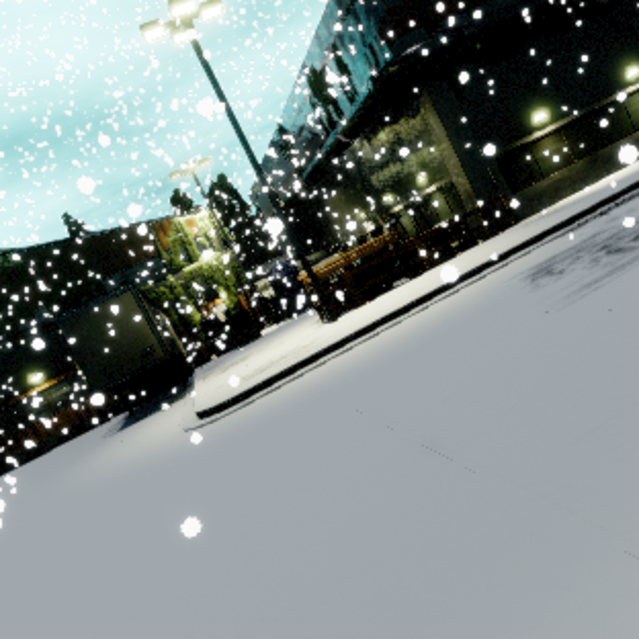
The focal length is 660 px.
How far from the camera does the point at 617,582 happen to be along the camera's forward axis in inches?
123

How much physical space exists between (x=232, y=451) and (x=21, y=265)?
98.3 feet

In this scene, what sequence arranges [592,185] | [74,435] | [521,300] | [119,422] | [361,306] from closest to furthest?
[521,300], [361,306], [592,185], [119,422], [74,435]

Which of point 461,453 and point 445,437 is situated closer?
point 461,453

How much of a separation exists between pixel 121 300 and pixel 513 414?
18.8 meters

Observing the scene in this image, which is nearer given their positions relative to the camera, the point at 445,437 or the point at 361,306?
the point at 445,437

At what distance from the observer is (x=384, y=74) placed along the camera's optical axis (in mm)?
22080

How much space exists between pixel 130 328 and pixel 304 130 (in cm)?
2029

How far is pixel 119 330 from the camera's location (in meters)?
22.7

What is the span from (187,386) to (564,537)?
76.6 ft

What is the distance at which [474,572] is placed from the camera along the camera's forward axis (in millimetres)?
3881

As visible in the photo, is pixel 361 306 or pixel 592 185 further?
pixel 592 185

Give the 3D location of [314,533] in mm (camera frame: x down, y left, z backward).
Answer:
(1845, 20, -5720)

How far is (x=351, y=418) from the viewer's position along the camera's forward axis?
8.91 meters

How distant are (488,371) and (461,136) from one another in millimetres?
16587

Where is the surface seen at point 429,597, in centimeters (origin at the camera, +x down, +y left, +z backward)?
(166, -67, -389)

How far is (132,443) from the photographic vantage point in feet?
59.2

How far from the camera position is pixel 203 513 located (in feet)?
26.6

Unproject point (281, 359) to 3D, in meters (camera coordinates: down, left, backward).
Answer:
(1.02, 0.91, -17.31)

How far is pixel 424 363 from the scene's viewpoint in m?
9.90

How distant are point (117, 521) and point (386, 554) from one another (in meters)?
6.47

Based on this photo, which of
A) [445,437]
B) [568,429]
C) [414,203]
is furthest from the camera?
[414,203]

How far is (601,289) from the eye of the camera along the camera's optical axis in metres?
8.81
